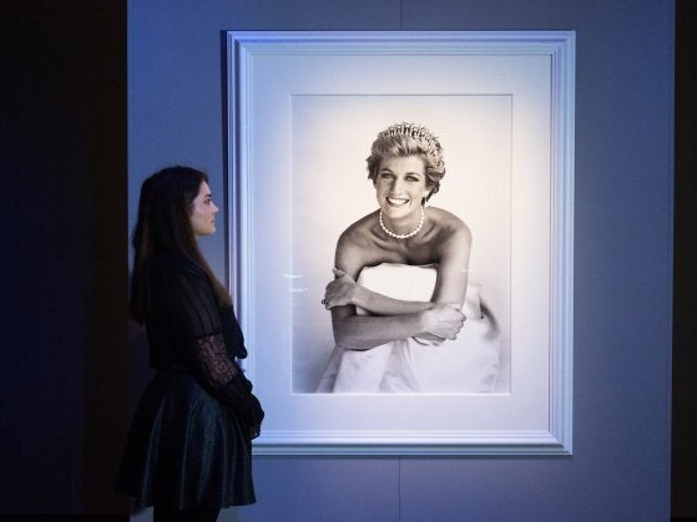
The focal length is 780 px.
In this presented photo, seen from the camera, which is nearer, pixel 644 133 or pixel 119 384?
pixel 644 133

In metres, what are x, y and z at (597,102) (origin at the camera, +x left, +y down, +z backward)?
(-0.97, -0.62, -3.03)

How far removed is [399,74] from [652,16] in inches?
39.7

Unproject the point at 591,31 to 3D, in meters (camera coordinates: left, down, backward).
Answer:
(-0.95, -0.89, -3.03)

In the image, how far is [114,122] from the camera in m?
3.97

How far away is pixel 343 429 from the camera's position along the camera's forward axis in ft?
10.1

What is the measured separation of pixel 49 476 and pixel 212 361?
2015mm

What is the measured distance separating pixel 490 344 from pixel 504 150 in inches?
30.1

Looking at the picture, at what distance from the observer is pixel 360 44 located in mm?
3037

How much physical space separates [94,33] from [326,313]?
202cm

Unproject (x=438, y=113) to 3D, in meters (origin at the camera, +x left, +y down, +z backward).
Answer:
(-0.35, -0.57, -3.04)

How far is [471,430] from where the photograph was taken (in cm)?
307

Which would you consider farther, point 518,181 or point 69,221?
point 69,221

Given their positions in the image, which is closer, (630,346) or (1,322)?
(630,346)

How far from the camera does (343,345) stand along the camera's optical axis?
121 inches

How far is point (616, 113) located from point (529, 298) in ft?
2.60

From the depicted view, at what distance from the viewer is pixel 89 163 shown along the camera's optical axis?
3979 mm

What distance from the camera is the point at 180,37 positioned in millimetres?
3062

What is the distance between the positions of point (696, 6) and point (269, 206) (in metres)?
2.43

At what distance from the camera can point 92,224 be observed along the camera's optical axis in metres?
3.99

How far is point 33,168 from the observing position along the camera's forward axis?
157 inches
